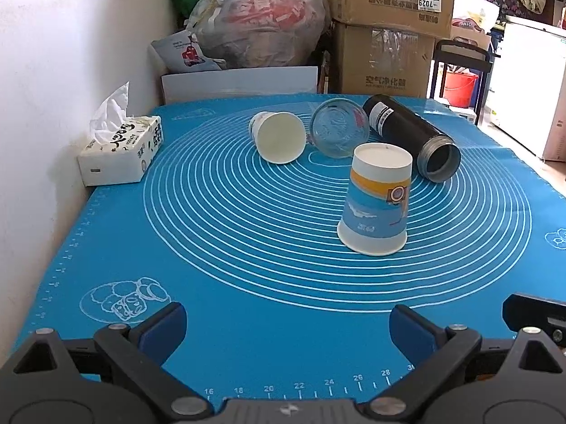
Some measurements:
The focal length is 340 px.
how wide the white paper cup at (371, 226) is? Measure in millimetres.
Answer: 54 mm
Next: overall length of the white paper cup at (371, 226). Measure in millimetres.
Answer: 101 mm
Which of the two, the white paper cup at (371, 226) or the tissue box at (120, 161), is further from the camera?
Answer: the tissue box
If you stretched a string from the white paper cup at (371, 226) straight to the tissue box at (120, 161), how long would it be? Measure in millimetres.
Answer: 316 mm
